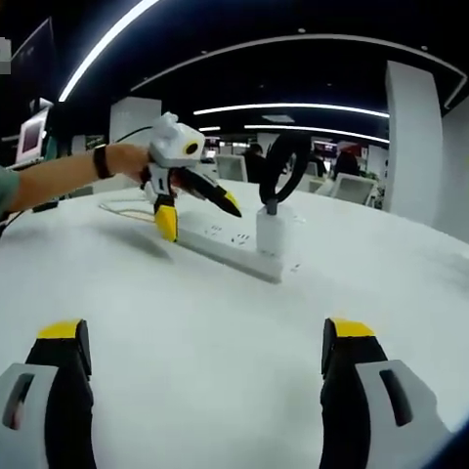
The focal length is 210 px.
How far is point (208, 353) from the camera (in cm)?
14.0
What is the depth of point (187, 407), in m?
0.095
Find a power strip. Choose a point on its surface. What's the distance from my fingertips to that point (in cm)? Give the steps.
Where the fingertips would meet: pixel (224, 318), depth ≈ 12.8 cm
Power strip: pixel (231, 246), depth ≈ 25.6 cm
Ahead = object depth − fingertip depth = 25.6 − 12.8 = 12.8 cm
Right of the fingertips ≈ 1.8 cm
Down from the fingertips ≈ -4.0 cm
Straight-line distance = √(ahead² + right² + down²) = √(12.8² + 1.8² + (-4.0)²) = 13.5 cm
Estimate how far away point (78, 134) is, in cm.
474.0
